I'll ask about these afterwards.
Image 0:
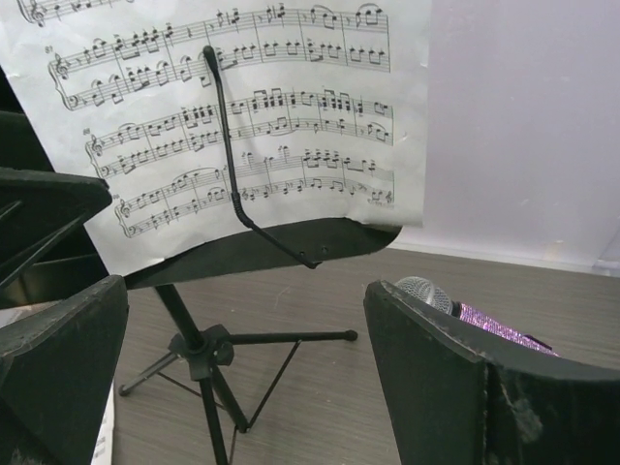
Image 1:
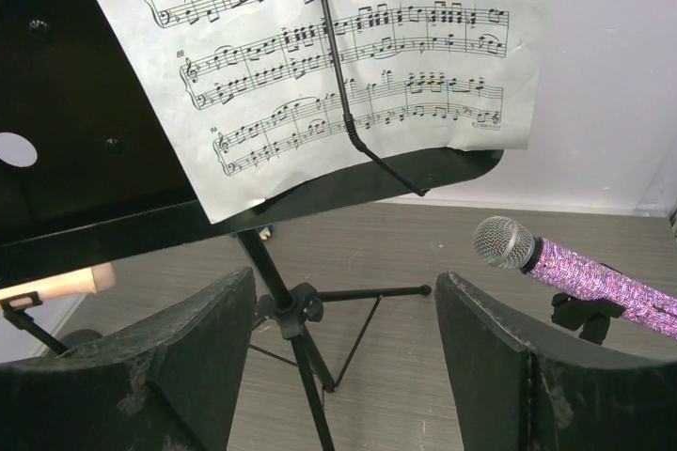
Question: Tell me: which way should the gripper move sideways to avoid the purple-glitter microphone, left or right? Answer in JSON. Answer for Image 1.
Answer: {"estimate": "left"}

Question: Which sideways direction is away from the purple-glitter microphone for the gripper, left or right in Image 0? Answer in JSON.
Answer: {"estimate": "left"}

